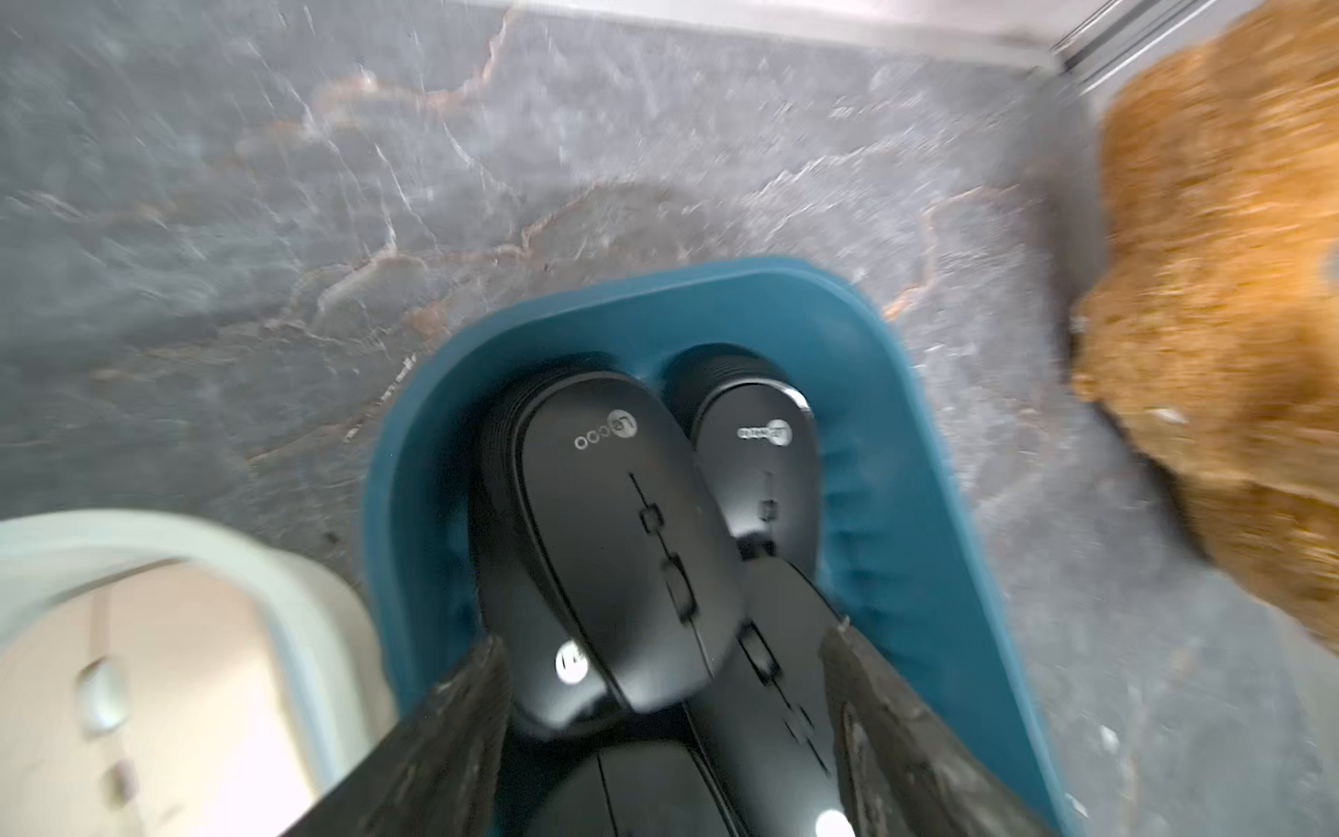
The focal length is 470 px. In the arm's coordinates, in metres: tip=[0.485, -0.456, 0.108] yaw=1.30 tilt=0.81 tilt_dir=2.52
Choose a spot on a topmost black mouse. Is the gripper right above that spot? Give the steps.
Topmost black mouse: at (615, 521)
Spot straight below the gripper: (631, 639)
Error right in the picture ~ -0.006 m
Error up in the picture ~ 0.028 m
Picture right, in the arm's axes = (cos(yaw), sin(yaw)) = (cos(1.30), sin(1.30)) = (0.267, 0.964)
Picture up, in the arm's axes = (-sin(yaw), cos(yaw)) = (-0.964, 0.267)
Move = error right * picture right + error up * picture up = -0.006 * (0.267, 0.964) + 0.028 * (-0.964, 0.267) = (-0.029, 0.002) m
Target = tip + move = (0.485, -0.456) + (-0.029, 0.002) = (0.456, -0.454) m
Distance to move = sqrt((-0.029)**2 + 0.002**2) = 0.029 m
Lined up (within 0.02 m)? 0.029 >= 0.02, so no
